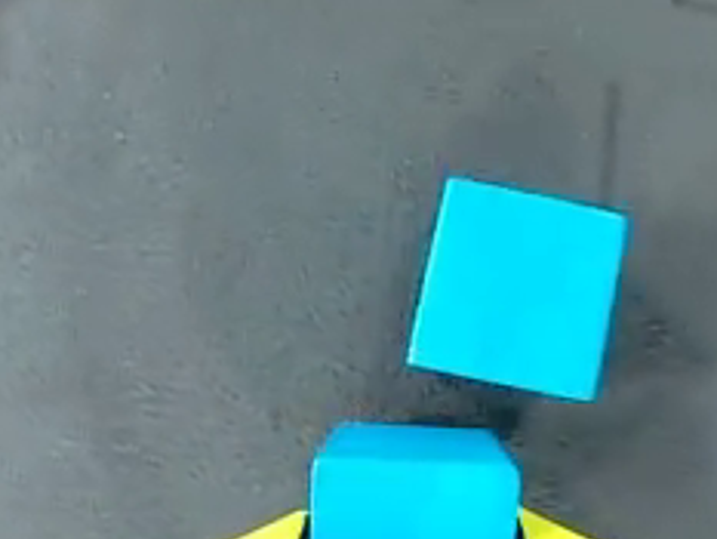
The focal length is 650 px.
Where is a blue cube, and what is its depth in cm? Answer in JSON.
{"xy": [518, 291], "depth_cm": 9.9}
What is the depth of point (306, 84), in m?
0.133
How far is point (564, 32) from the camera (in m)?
0.132
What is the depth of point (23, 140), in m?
0.135
